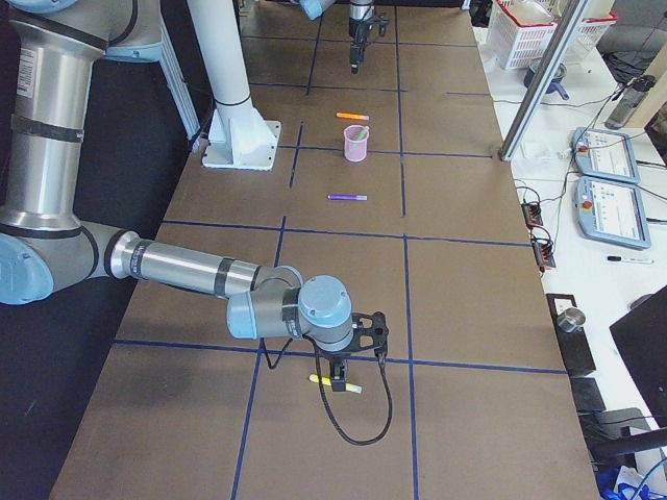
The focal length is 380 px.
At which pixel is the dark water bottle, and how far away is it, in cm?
(638, 85), 157.4 cm
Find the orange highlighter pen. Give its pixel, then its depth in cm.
(344, 115), 158.7 cm
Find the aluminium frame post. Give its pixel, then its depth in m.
(539, 93), 1.201 m
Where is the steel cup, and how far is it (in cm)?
(570, 319), 108.6 cm
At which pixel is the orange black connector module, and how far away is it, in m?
(532, 211), 1.387 m
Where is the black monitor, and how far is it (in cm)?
(640, 335), 91.0 cm
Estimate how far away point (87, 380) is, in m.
1.092
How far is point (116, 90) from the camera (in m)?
1.089
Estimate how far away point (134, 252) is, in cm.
72.3
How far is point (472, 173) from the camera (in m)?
1.407
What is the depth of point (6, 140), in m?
0.734
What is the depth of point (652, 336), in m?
0.874
